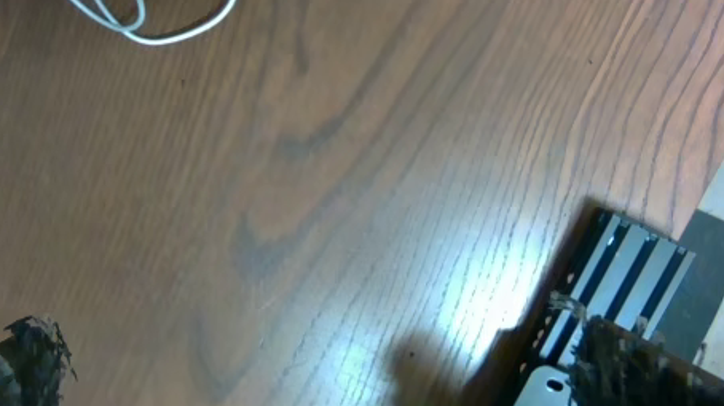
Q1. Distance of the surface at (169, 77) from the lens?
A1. ~12.3 inches.

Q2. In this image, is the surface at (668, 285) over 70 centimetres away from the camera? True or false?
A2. False.

